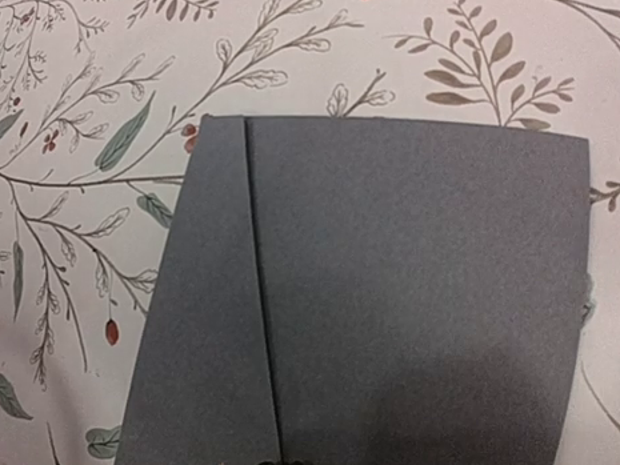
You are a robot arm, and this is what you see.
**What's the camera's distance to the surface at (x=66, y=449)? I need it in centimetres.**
12.2

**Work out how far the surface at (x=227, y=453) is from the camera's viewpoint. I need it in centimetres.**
10.3

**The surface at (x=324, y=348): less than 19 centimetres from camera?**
yes

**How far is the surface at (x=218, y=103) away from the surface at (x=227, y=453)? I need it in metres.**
0.106

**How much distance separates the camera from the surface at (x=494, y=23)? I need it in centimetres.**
11.5

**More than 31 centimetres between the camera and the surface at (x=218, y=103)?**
no

